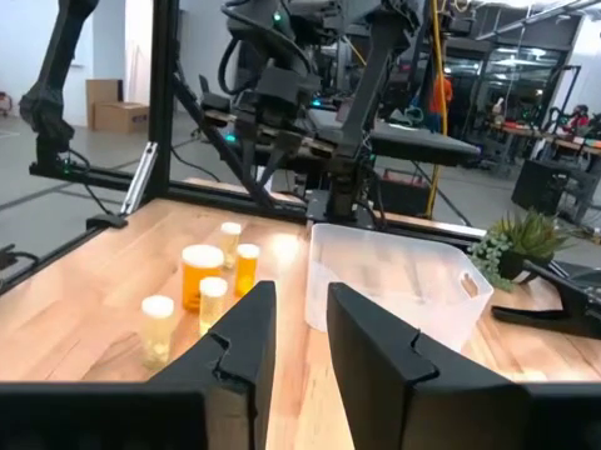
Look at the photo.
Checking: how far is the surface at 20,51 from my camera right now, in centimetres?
430.0 cm.
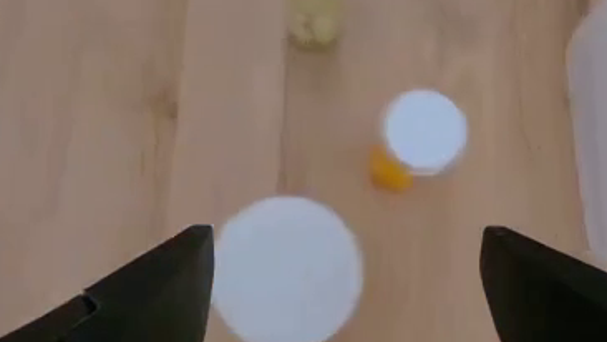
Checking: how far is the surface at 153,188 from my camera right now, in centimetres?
22.3 cm.
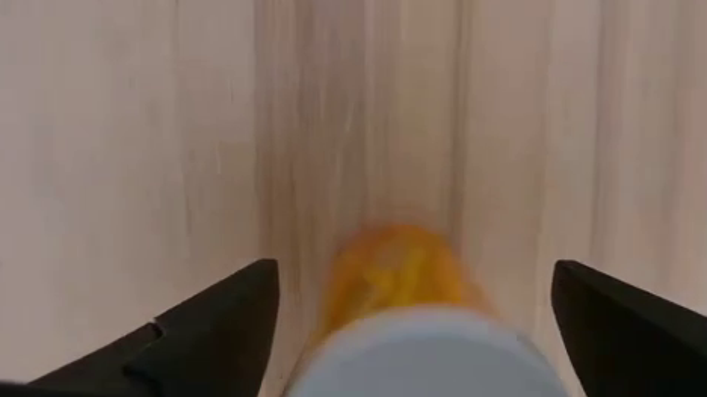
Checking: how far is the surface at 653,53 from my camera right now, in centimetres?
11.9 cm.
